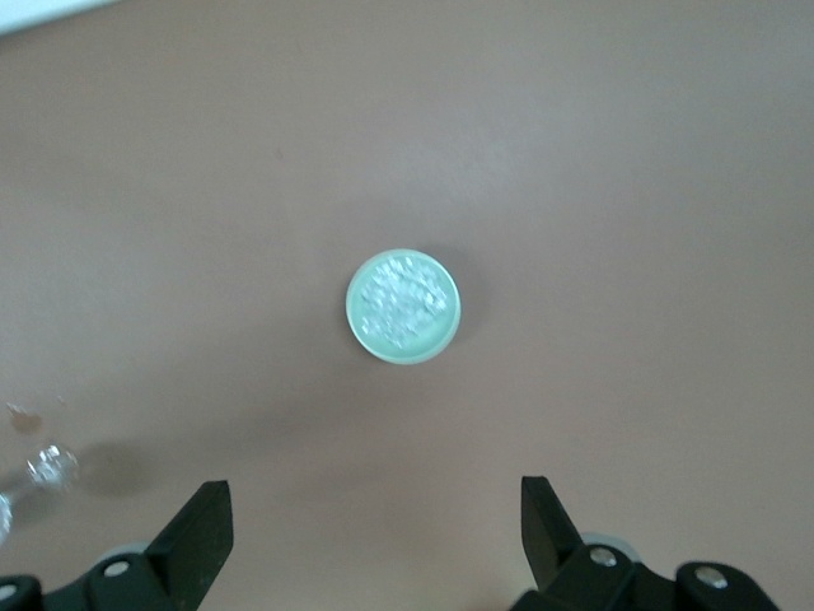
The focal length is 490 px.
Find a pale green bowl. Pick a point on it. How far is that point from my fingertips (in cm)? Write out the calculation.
Where the fingertips would meet: at (377, 486), depth ≈ 16.4 cm
Pale green bowl: at (416, 349), depth ≈ 60.8 cm
Forward = object depth - fingertip depth = 60.8 - 16.4 = 44.4 cm
Right of the fingertips ≈ 1.9 cm
Down from the fingertips ≈ -0.8 cm
Total distance = sqrt(forward^2 + right^2 + down^2) = sqrt(44.4^2 + 1.9^2 + (-0.8)^2) = 44.4 cm
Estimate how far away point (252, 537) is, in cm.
68.7
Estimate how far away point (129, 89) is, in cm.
59.7
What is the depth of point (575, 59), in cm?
59.3
